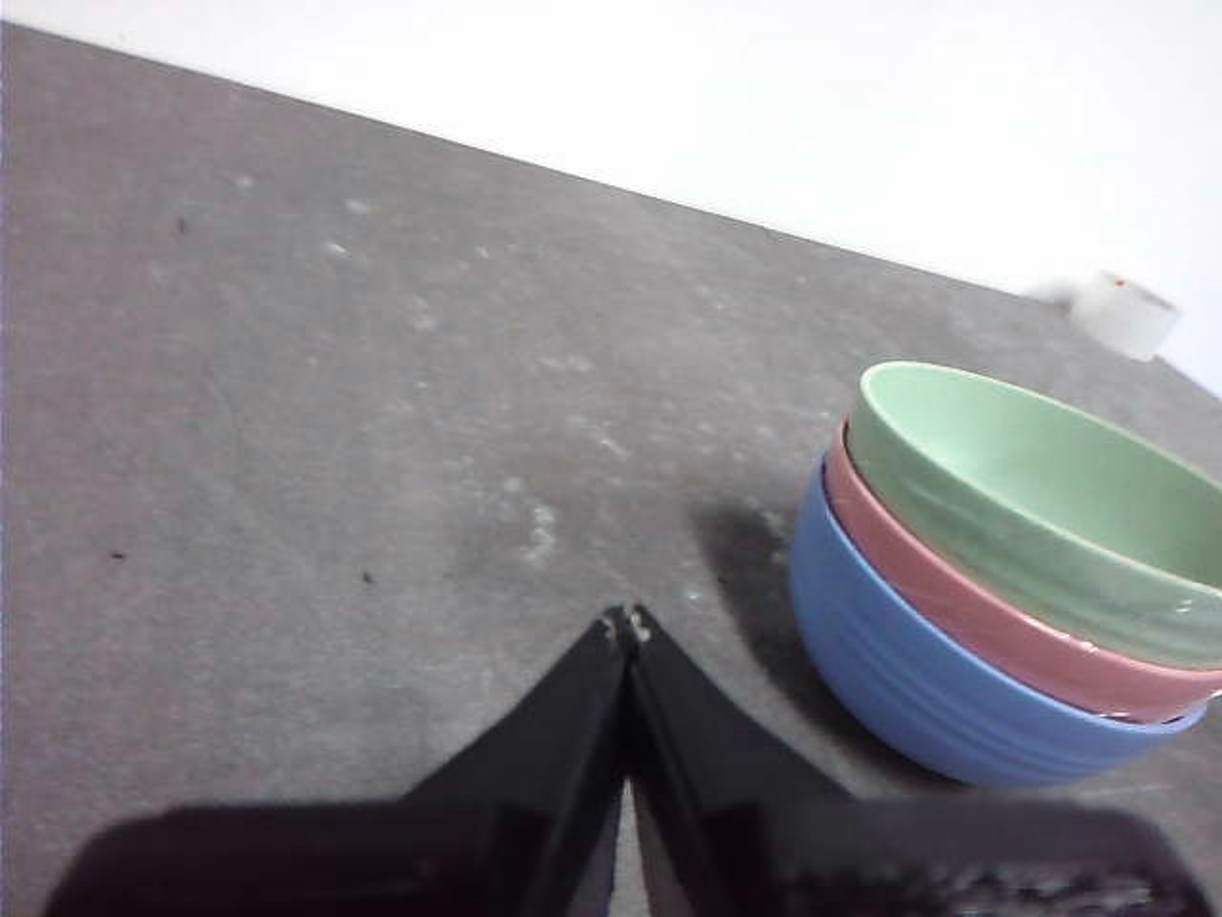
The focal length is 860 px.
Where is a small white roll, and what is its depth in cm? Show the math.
Location: (1127, 312)
Edge pixels: (1079, 291), (1164, 338)
Size in pixels = sqrt((1164 - 1079)^2 + (338 - 291)^2) = 97 px
Physical size: about 11.0 cm
Distance from the camera = focal length * physical size / size in pixels = 860 * 11.0 / 97 = 97.5 cm
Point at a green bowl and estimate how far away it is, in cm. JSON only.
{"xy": [1041, 488], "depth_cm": 36.0}
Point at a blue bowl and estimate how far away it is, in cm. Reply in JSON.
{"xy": [917, 660], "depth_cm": 26.4}
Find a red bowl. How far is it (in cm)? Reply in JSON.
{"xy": [974, 608], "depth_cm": 24.9}
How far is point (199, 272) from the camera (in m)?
0.42
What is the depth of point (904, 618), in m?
0.26
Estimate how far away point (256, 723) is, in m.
0.24
